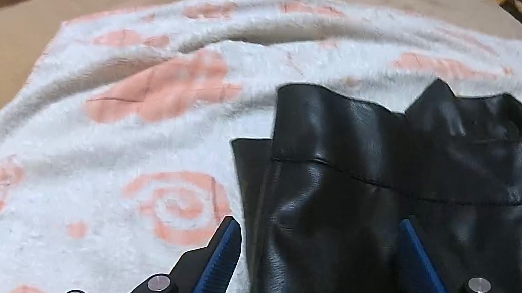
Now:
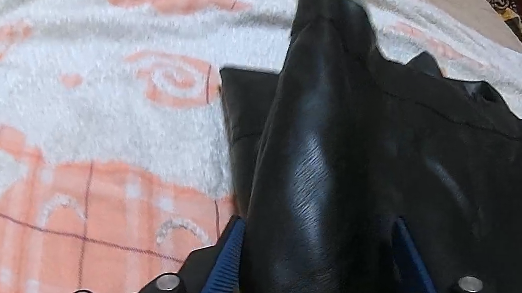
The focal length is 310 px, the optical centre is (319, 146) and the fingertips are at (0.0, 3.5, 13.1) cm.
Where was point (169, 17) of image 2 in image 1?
[159, 125]
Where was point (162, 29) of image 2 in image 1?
[154, 144]
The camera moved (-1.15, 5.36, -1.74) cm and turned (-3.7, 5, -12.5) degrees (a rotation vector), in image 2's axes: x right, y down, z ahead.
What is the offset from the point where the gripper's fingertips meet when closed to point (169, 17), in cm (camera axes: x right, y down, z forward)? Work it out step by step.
Match in image 1: (159, 125)
Lens distortion: too large to triangulate
Estimated depth ~ 23.4 cm
Right of the camera ~ -13.3 cm
Down from the camera ~ -11.5 cm
Offset = (right, down, depth) - fingertips = (-13.3, -11.5, 23.4) - (0.0, 3.5, 13.1) = (-13.3, -15.0, 10.3) cm
Between the fingers? no
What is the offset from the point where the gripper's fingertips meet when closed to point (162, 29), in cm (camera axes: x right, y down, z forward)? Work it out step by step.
Match in image 1: (154, 144)
Lens distortion: too large to triangulate
Estimated depth ~ 22.3 cm
Right of the camera ~ -13.2 cm
Down from the camera ~ -9.9 cm
Offset = (right, down, depth) - fingertips = (-13.2, -9.9, 22.3) - (0.0, 3.5, 13.1) = (-13.2, -13.4, 9.2) cm
Between the fingers? no
